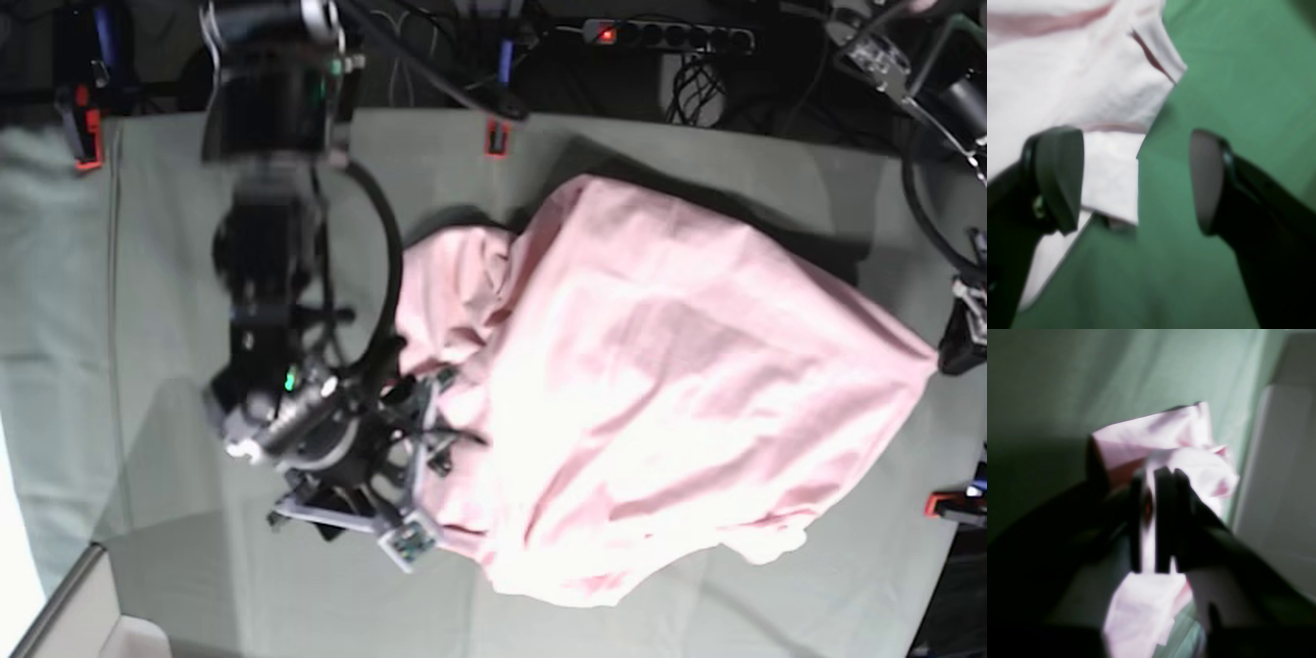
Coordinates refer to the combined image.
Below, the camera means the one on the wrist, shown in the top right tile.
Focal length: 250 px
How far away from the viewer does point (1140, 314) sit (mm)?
The camera depth at point (1140, 314) is 250 millimetres.
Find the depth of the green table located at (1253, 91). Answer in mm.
In camera coordinates, the green table located at (1253, 91) has a depth of 311 millimetres.
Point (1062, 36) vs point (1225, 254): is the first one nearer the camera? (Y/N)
Y
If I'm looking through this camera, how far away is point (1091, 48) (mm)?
In this image, the depth of point (1091, 48) is roughly 248 millimetres.
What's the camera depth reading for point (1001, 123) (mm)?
The camera is separated from point (1001, 123) by 213 millimetres.
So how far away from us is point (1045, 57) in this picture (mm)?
The camera sees point (1045, 57) at a depth of 235 millimetres.
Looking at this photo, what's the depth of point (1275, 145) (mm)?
The range from the camera to point (1275, 145) is 315 millimetres.
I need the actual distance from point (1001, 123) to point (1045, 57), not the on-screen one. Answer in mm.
Between point (1001, 123) and point (1045, 57), the distance is 76 millimetres.
